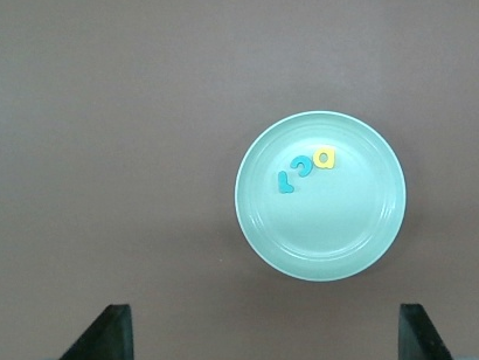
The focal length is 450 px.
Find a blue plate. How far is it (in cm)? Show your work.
Pixel: (319, 185)
Edges: (260, 135), (380, 256)
Size in pixels = sqrt((380 - 260)^2 + (256 - 135)^2) = 170 px
Physical size ≈ 19.7 cm
Depth = focal length * physical size / size in pixels = 450 * 19.7 / 170 = 52.1 cm
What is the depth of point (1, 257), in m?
0.56
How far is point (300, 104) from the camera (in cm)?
54.9
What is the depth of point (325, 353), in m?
0.55
